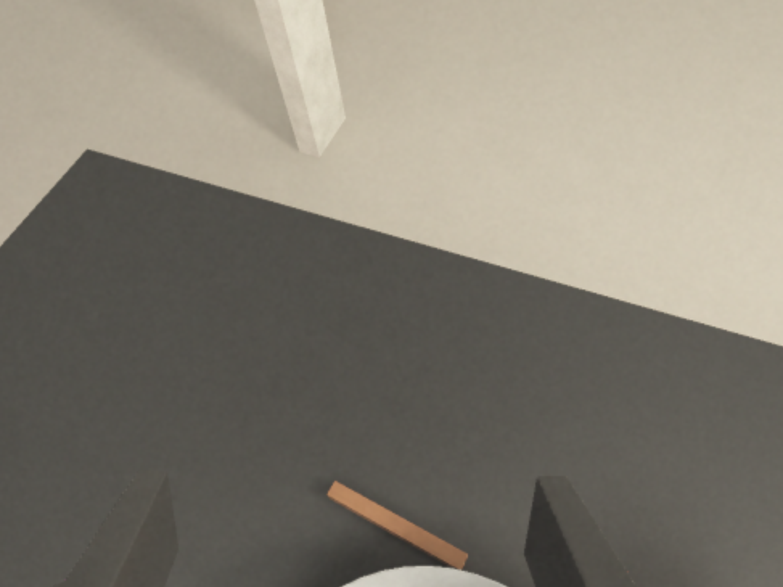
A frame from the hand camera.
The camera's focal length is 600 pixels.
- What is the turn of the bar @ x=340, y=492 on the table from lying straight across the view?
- 29 degrees
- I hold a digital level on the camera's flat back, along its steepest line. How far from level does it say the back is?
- 35 degrees
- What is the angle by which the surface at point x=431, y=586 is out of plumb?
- 46 degrees
